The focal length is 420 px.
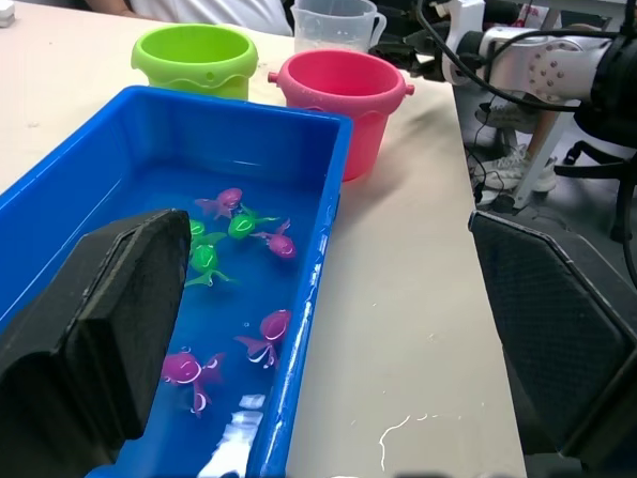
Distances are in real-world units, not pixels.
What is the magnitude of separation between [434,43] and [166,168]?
0.981 feet

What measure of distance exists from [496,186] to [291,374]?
148.1 cm

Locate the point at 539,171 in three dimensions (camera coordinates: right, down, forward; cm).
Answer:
(70.8, -21.7, 134.8)

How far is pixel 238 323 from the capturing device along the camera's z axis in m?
0.246

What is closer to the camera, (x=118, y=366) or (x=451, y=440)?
(x=118, y=366)

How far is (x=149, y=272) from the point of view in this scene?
0.234 feet

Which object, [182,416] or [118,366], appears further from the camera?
[182,416]

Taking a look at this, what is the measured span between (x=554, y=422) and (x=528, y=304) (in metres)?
0.020

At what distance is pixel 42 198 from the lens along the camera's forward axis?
0.248 metres

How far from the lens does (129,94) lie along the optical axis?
323mm

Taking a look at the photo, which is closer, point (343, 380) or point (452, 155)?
point (343, 380)

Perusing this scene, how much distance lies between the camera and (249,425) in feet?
0.679

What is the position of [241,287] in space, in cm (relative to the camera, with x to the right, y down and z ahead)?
(-4.9, 3.1, 26.8)

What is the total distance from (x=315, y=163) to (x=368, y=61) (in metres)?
0.126

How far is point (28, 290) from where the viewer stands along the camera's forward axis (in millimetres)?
249

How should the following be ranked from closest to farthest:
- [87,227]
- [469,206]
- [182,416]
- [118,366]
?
[118,366]
[182,416]
[87,227]
[469,206]

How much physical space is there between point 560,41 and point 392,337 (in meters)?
0.298

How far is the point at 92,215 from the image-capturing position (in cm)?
29.6

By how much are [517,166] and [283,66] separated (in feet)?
4.238

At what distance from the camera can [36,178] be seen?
24.1 cm

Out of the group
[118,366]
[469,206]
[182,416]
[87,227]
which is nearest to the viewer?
[118,366]

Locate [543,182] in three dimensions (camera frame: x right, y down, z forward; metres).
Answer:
(0.749, -0.189, 1.397)

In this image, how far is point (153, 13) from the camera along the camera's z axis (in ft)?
2.892
